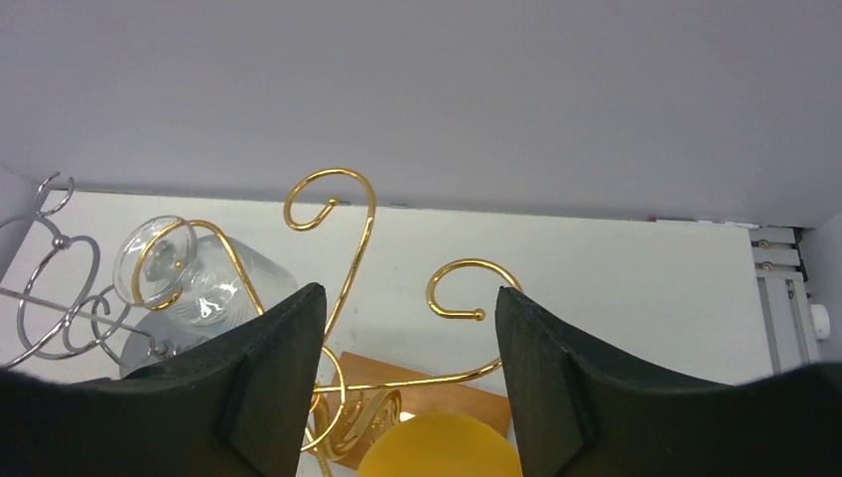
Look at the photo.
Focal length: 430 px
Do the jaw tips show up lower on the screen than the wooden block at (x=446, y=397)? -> No.
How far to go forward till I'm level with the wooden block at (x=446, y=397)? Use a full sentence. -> The wooden block at (x=446, y=397) lies ahead of the gripper tips, along the gripper axis, by 0.096 meters.
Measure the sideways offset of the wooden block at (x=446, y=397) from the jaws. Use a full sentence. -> Relative to the jaws, the side-to-side position of the wooden block at (x=446, y=397) is 0.036 meters right.
